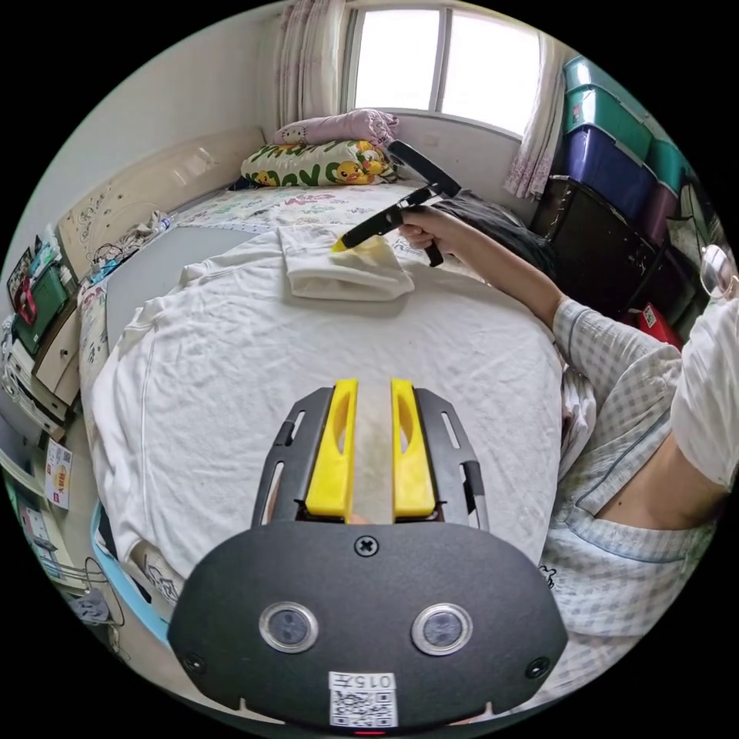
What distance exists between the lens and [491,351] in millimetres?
354

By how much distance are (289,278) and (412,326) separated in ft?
0.931

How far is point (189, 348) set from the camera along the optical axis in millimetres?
329

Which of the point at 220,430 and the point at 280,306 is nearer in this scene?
the point at 220,430

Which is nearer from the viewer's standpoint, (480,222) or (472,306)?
(472,306)

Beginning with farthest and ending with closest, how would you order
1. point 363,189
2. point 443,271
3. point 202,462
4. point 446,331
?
point 363,189
point 443,271
point 446,331
point 202,462

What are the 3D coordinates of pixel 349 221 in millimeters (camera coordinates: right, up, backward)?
(-85, 608, -712)

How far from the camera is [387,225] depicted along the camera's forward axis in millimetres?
370

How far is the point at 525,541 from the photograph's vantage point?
19.2 cm

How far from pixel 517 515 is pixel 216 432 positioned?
0.428 m

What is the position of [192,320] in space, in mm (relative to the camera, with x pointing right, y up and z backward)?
(-398, 125, -369)

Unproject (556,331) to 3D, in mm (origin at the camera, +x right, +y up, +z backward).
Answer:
(444, 110, -398)

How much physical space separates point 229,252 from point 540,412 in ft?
2.935

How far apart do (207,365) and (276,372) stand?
0.142 meters

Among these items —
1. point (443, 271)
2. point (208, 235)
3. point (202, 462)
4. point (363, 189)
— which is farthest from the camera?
point (363, 189)

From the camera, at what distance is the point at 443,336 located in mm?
366

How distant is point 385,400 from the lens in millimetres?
293

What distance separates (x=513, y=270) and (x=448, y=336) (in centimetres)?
28.4

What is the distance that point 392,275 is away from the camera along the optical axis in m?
0.418

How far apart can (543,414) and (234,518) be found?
48.1 centimetres

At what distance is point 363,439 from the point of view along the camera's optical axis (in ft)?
0.853

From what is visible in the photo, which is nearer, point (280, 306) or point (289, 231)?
point (280, 306)

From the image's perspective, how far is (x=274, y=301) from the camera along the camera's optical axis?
15.81 inches
